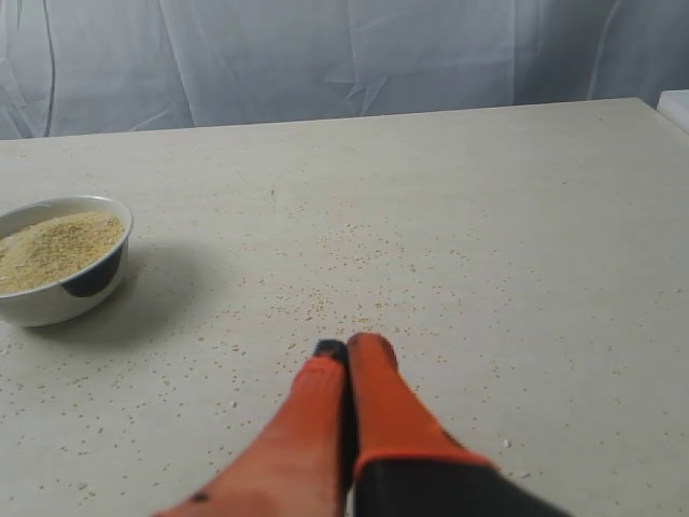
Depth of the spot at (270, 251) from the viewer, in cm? The spot at (270, 251) sits about 44.8 cm away.
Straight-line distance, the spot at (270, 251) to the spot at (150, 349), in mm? Around 127 mm.
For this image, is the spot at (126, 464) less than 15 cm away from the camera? No.
